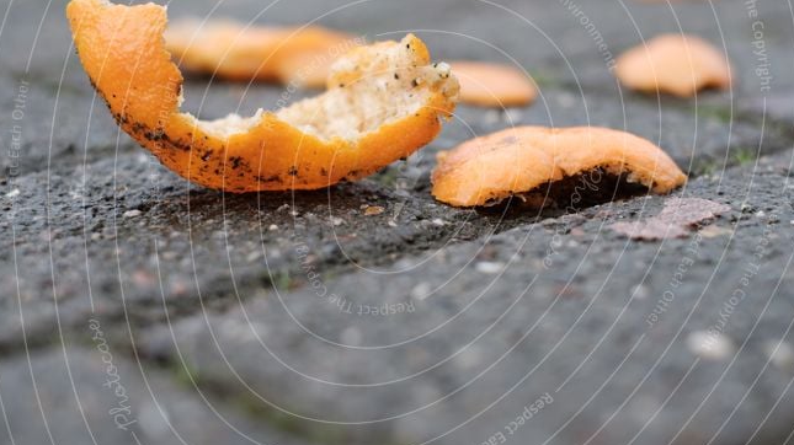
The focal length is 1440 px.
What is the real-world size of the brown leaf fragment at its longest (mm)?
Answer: 22mm.
